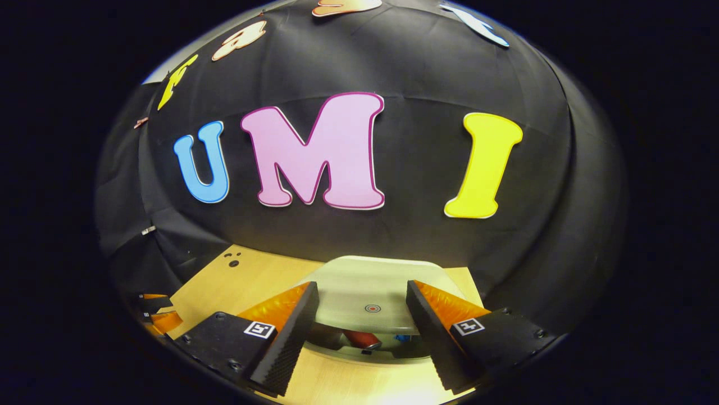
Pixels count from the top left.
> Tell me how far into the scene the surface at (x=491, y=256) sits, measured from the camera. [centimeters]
I'd estimate 46.5 centimetres.
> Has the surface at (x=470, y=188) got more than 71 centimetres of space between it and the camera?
no
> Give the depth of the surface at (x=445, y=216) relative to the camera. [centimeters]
Close to 39.9 centimetres.
